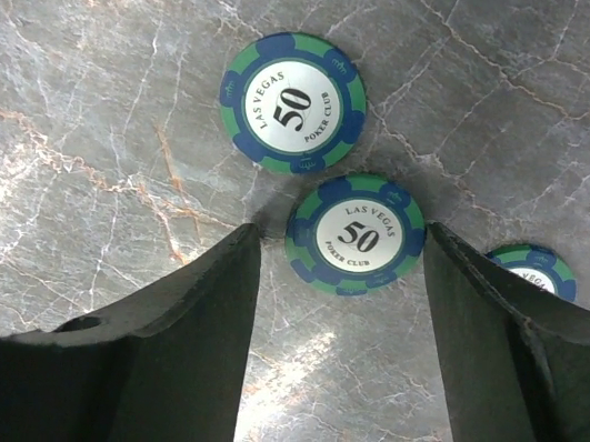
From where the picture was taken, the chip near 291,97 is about 13.0 centimetres away.
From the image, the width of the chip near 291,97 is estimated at 4.0 centimetres.
